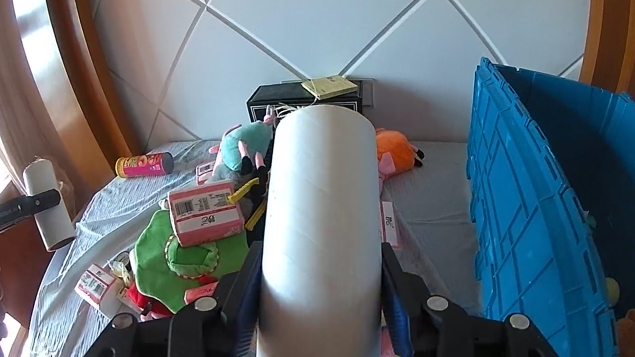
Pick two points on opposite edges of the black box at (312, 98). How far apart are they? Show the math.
Real span ≈ 28.4 cm
Edge pixels: (246, 103), (362, 95)
Apparent span = √((362 − 246)² + (103 − 95)²) = 116 px
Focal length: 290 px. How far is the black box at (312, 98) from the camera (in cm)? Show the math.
Distance from the camera = focal length × real span ÷ apparent span = 290 × 28.4 ÷ 116 = 71.0 cm
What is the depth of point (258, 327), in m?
0.092
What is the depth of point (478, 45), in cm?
59.7
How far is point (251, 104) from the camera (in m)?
0.688
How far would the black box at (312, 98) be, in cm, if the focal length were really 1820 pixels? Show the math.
Distance from the camera = focal length × real span ÷ apparent span = 1820 × 28.4 ÷ 116 = 445.6 cm
